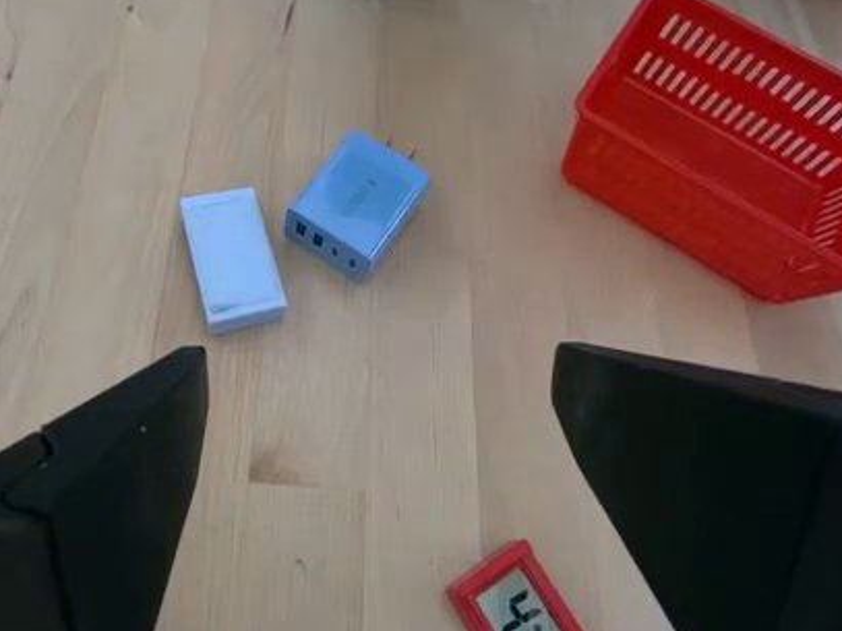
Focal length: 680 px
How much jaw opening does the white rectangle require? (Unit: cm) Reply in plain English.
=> The width across the white rectangle works out to 3.5 centimeters.
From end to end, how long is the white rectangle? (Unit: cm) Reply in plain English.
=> At its longest, the white rectangle measures roughly 6.3 centimeters.
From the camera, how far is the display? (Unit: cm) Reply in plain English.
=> The depth of the display is 25.2 centimeters.
